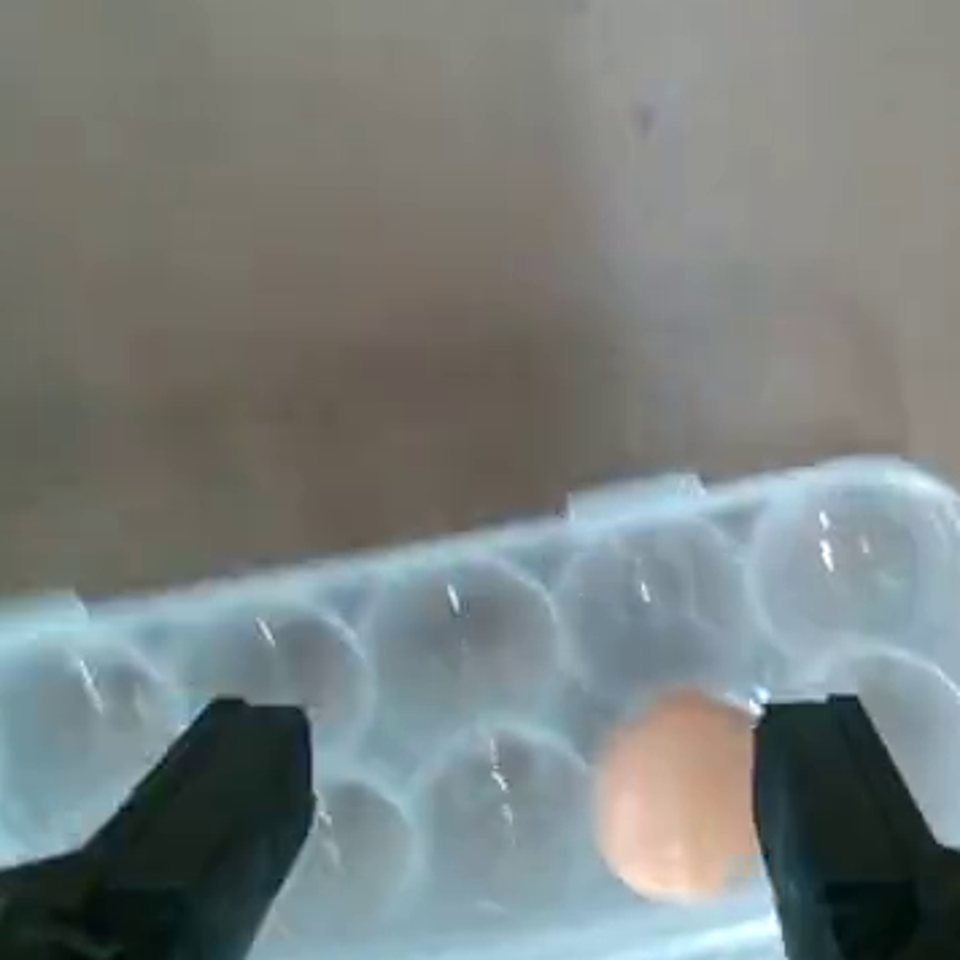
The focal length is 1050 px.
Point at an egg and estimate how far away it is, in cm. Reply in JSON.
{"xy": [678, 799], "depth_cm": 24.2}
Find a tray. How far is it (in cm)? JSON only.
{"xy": [438, 626], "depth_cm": 26.1}
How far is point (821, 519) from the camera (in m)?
0.262
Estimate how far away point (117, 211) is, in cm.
25.0
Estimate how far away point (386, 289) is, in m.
0.258
